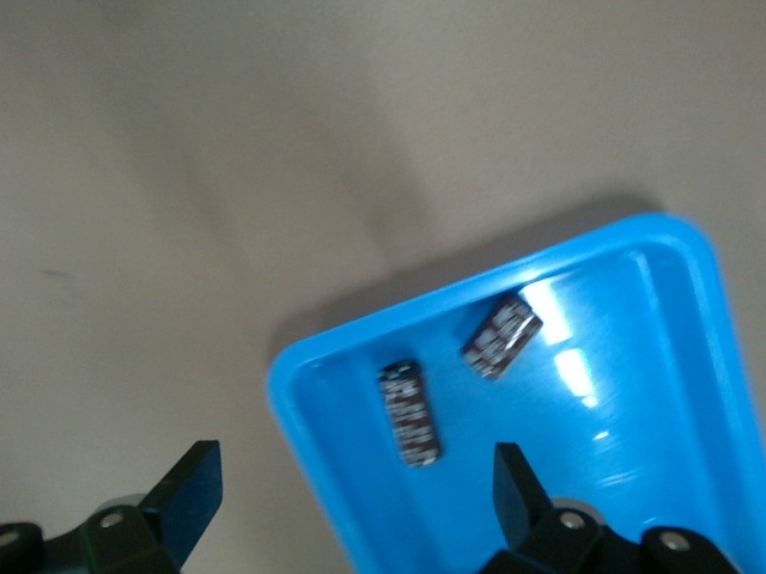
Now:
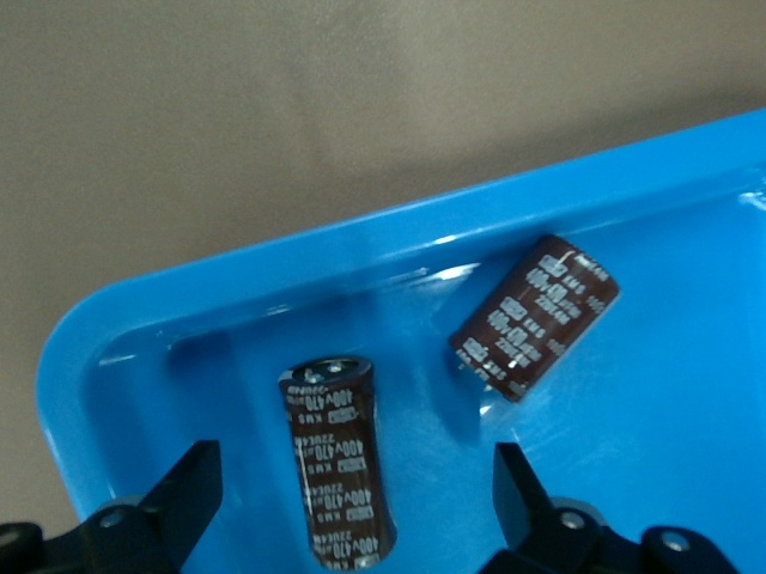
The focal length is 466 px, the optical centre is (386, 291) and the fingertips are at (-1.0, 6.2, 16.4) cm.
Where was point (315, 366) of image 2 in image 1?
[393, 368]
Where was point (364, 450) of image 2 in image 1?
[423, 408]
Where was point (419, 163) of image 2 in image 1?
[438, 255]
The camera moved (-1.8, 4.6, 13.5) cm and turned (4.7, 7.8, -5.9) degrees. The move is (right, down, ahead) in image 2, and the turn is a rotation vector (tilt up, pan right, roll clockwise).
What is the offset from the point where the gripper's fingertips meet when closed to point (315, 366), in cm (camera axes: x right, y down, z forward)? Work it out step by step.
In image 1: (393, 368)
Lens distortion: small
Without the rotation = (393, 368) rotated by (-4.7, -7.8, 5.9) degrees = (319, 406)
Shift in y = 406 - 366 = 40 px
Pixels from centre = 406 - 291 = 115 px
Depth = (focal length * move down - pixels from centre * move ahead) / shift = (466 * 4.6 - 115 * 13.5) / 40 = (2143.6 - 1552.5) / 40 = 591.1 / 40 = 14.8 cm
Right of the camera = (x - centre x) * depth / focal length = (315 - 386) * 14.8 / 466 = -2.3 cm
Down from the camera = (y - centre y) * depth / focal length = (366 - 291) * 14.8 / 466 = 2.4 cm
From the fingertips = (right, down, depth) - fingertips = (-2.3, 2.4, 14.8) - (-1.0, 6.2, 16.4) = (-1.3, -3.8, -1.6) cm
Is that point where the fingertips would close? no
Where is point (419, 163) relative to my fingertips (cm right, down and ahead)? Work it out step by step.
In image 1: (438, 255)
Lens distortion: small
Without the rotation = (438, 255) rotated by (-4.7, -7.8, 5.9) degrees = (376, 296)
Shift in y = 296 - 163 = 133 px
Pixels from centre = 296 - 291 = 5 px
Depth = (focal length * move down - pixels from centre * move ahead) / shift = (466 * 4.6 - 5 * 13.5) / 133 = (2143.6 - 67.5) / 133 = 2076.1 / 133 = 15.6 cm
Right of the camera = (x - centre x) * depth / focal length = (419 - 386) * 15.6 / 466 = 1.1 cm
Down from the camera = (y - centre y) * depth / focal length = (163 - 291) * 15.6 / 466 = -4.3 cm
From the fingertips = (right, down, depth) - fingertips = (1.1, -4.3, 15.6) - (-1.0, 6.2, 16.4) = (2.1, -10.5, -0.8) cm
Is that point where the fingertips would close? no
